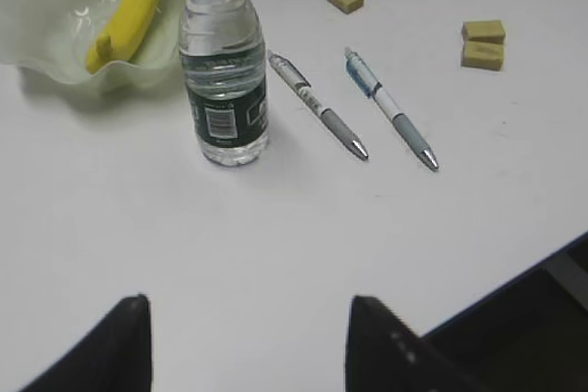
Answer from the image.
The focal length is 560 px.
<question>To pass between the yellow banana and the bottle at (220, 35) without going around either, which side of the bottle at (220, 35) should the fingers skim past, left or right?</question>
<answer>left</answer>
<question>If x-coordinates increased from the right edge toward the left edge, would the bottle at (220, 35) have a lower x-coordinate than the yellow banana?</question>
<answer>yes</answer>
